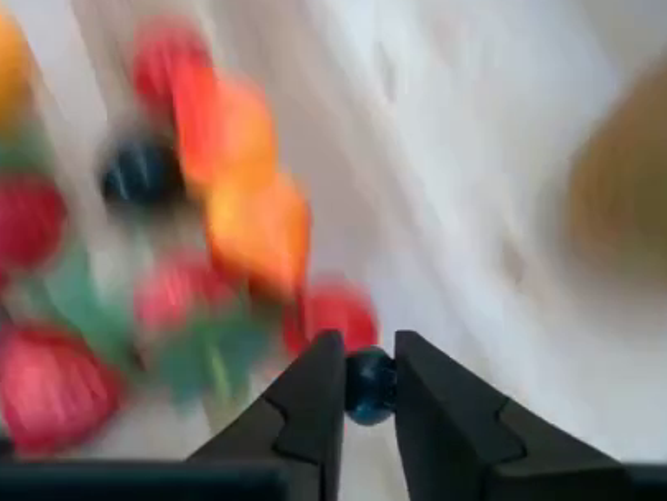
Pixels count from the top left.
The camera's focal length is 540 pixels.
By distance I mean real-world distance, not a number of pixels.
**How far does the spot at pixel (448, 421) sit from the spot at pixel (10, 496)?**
Roughly 0.052 m.

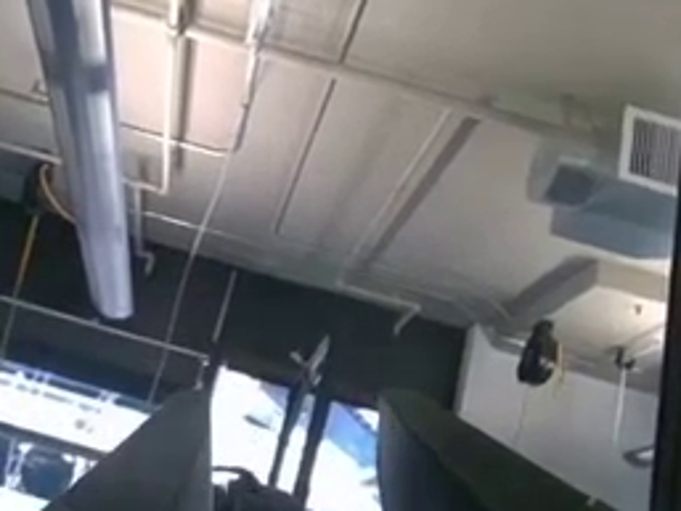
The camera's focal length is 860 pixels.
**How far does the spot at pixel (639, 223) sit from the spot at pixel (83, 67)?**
Roughly 1.732 m.

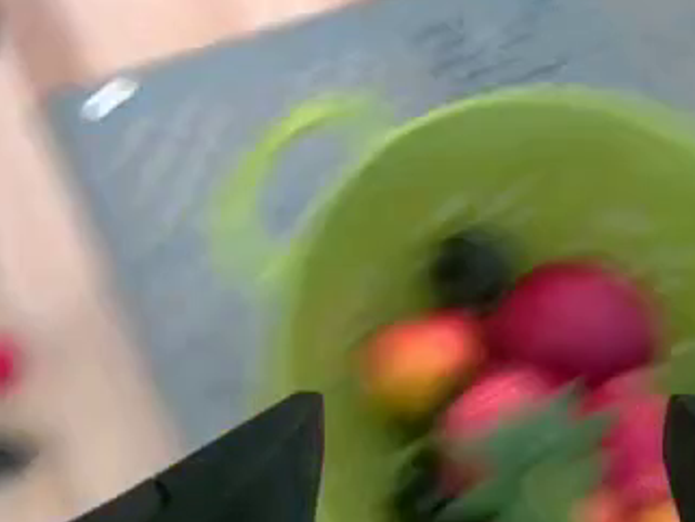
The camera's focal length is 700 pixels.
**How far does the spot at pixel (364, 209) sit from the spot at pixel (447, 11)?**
Roughly 0.140 m.

